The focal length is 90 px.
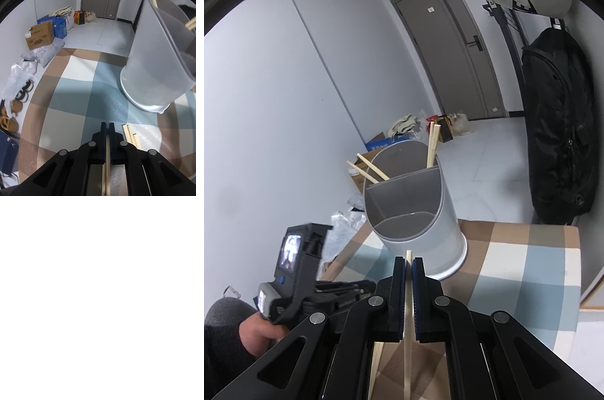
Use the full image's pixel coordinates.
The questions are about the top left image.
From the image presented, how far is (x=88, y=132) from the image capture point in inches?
4.86

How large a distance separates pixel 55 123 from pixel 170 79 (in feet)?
0.513

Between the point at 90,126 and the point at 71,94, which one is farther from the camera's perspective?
the point at 71,94

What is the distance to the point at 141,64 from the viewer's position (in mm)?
94

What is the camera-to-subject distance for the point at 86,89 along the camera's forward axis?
0.155 meters

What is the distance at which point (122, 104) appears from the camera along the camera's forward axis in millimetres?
146

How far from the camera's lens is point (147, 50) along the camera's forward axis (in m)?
0.075

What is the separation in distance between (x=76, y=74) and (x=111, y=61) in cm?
8.4

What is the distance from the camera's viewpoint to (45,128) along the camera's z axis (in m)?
0.119

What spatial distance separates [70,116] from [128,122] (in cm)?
8.7

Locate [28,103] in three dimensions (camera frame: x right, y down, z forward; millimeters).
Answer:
(-527, 29, 561)

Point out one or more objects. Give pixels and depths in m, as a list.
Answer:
- tablecloth (76, 93): 0.150 m
- holder (164, 67): 0.068 m

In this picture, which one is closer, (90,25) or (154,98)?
(154,98)

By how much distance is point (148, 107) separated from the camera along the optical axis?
131 millimetres

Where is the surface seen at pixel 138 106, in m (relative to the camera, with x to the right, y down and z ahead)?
(0.064, 0.013, 0.138)

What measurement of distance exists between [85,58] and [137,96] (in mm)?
135

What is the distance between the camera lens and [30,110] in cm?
12.8
